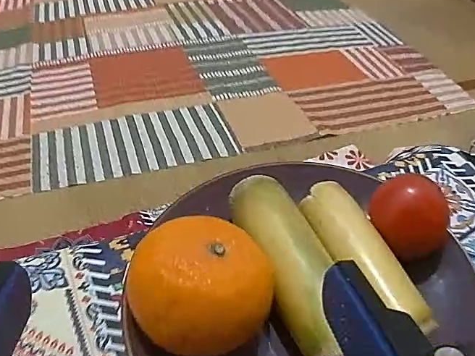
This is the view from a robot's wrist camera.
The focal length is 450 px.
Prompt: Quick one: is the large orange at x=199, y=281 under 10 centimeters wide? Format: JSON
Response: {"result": true}

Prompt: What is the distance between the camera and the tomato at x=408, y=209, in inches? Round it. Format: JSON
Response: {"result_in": 8}

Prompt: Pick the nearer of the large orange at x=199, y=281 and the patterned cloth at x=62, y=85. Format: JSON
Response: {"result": "large orange"}

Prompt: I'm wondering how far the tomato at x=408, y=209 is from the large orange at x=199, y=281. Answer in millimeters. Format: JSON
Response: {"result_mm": 122}

